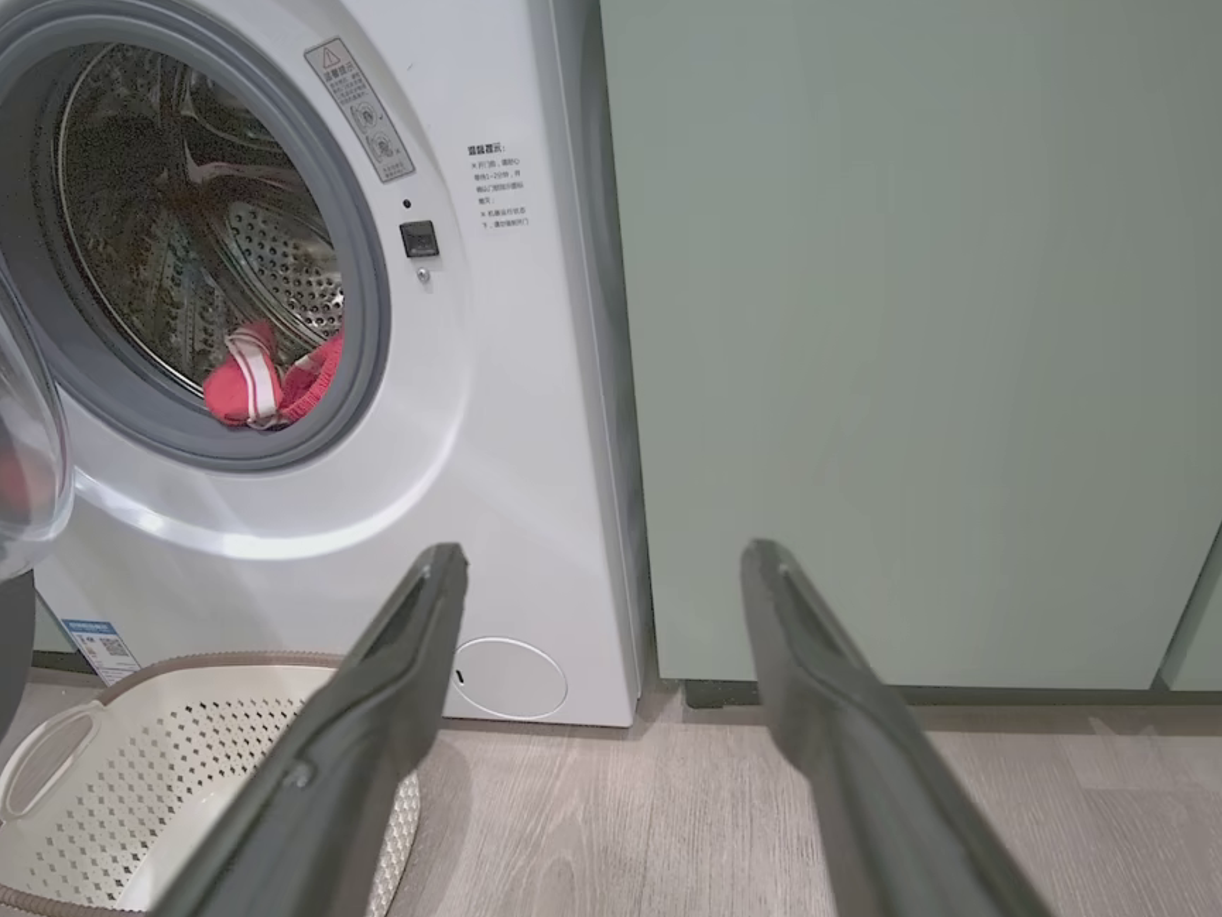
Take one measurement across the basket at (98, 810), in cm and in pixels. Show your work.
Actual size ~ 25.0 cm
Edges: (21, 911), (218, 654)
Size in pixels = sqrt((218 - 21)**2 + (911 - 654)**2) = 324 px
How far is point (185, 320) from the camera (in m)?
0.647
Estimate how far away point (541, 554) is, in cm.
58.9
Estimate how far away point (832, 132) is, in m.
0.402
